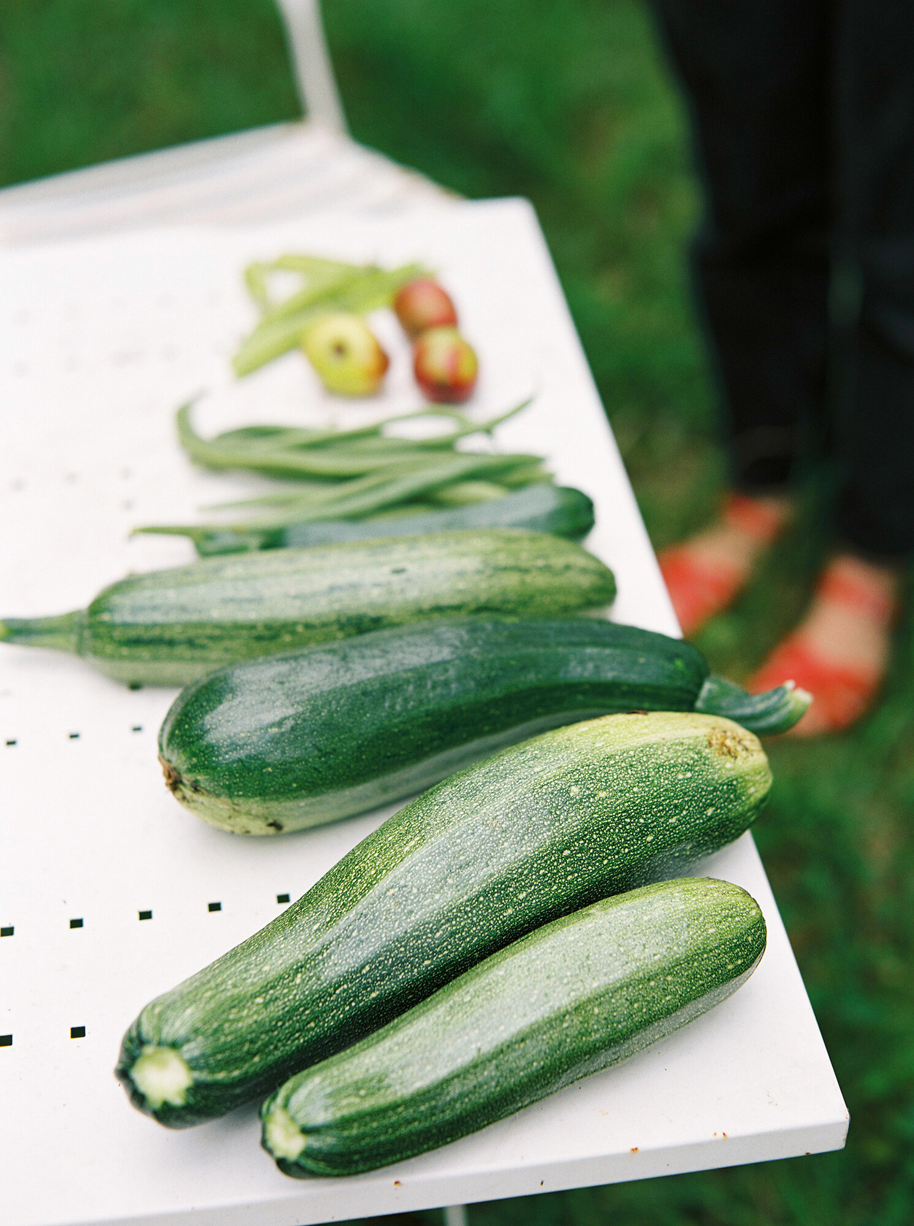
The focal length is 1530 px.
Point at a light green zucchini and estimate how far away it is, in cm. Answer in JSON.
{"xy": [446, 898], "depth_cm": 59.4}
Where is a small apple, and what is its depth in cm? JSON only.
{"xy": [346, 354], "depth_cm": 83.8}
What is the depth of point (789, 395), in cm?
107.4
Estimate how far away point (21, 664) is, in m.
0.719
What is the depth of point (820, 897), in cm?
93.3
